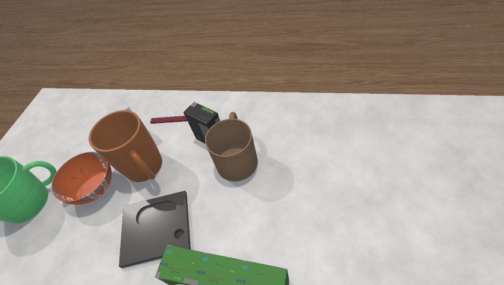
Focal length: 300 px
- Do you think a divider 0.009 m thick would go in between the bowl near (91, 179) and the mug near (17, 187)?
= yes
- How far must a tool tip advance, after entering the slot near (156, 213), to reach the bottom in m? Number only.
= 0.005
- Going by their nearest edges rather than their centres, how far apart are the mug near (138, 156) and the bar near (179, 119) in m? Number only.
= 0.067
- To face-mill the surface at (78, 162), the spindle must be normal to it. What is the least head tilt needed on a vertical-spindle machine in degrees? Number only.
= 76
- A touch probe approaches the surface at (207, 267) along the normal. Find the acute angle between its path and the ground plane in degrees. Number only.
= 90
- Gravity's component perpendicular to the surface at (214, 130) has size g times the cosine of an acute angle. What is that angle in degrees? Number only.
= 90
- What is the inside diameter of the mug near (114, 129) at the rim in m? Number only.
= 0.079
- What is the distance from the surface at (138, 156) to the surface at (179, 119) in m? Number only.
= 0.174
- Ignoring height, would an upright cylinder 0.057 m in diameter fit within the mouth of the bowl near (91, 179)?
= yes
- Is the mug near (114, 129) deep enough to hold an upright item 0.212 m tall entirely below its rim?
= no
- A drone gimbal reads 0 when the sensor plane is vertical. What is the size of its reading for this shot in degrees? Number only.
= 53
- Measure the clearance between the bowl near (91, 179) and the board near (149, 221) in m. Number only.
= 0.043
